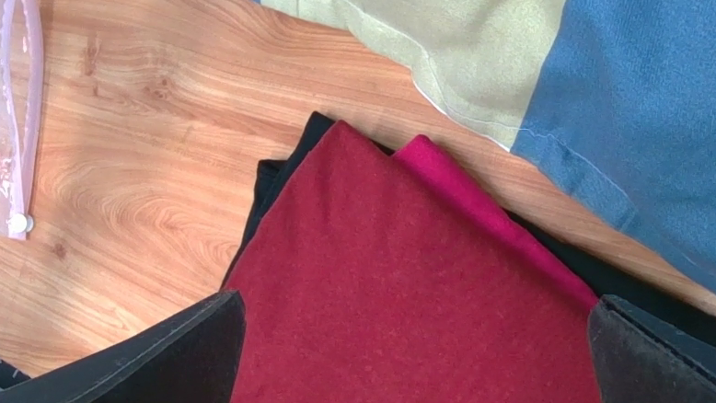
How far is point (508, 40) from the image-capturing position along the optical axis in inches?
10.35

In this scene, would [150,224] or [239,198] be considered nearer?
[239,198]

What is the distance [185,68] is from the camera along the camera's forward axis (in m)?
0.49

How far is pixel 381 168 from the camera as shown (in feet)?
1.17

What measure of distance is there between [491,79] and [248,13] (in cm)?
25.0

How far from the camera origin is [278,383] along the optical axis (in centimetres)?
37.5

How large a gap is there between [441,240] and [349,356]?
9.0 cm

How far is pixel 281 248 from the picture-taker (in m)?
0.39

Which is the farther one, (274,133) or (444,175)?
(274,133)

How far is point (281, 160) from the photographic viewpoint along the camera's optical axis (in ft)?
1.41

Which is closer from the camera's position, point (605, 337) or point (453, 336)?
point (605, 337)

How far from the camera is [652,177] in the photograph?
23.1cm

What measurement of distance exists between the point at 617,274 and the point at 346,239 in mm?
158

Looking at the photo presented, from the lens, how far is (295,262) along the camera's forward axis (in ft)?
1.25

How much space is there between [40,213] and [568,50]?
0.49 metres

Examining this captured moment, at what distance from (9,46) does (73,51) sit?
8.8 centimetres

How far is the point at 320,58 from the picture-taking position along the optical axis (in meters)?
0.43

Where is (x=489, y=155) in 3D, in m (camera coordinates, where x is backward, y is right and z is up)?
(-0.365, 0.082, 0.028)

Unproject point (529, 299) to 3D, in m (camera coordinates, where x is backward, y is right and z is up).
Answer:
(-0.302, 0.090, -0.052)

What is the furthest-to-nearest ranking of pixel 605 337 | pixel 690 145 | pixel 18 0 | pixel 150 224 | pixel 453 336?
pixel 18 0, pixel 150 224, pixel 453 336, pixel 690 145, pixel 605 337

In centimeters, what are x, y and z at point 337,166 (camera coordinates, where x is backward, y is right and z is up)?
(-37.3, -1.2, 2.1)

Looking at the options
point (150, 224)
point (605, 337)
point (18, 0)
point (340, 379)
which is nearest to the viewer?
point (605, 337)

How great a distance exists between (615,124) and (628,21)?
4.1 cm
